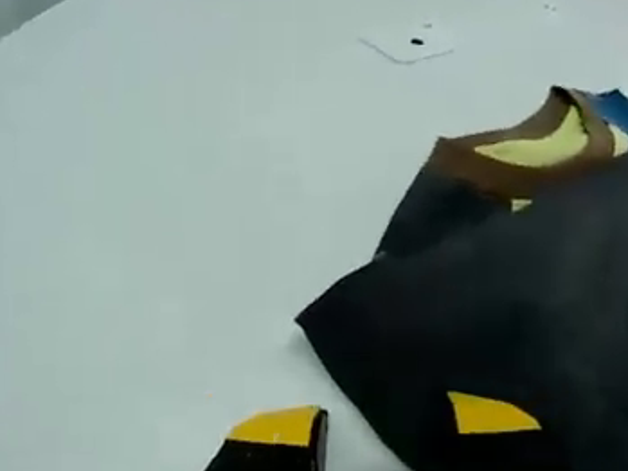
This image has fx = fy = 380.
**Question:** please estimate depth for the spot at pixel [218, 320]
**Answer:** 14.7 centimeters.

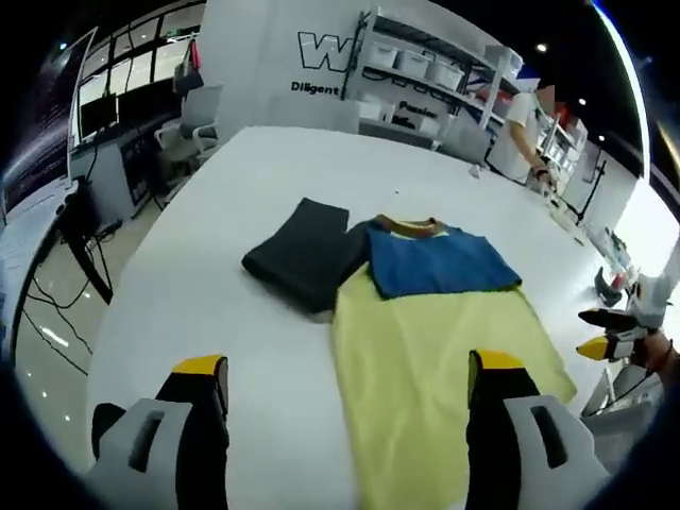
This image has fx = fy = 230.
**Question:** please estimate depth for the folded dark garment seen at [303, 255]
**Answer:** 26.7 centimeters.

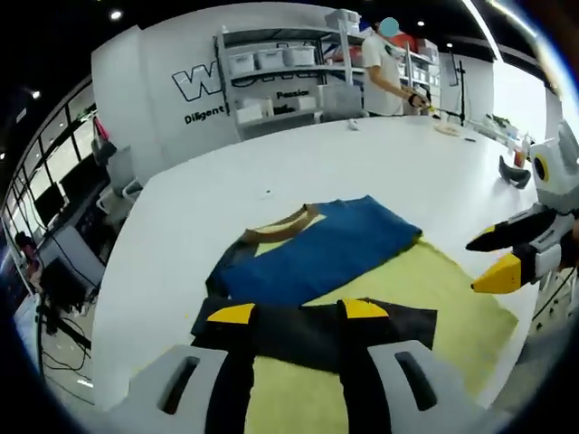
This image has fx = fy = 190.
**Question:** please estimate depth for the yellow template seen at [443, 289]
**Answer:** 18.9 centimeters.

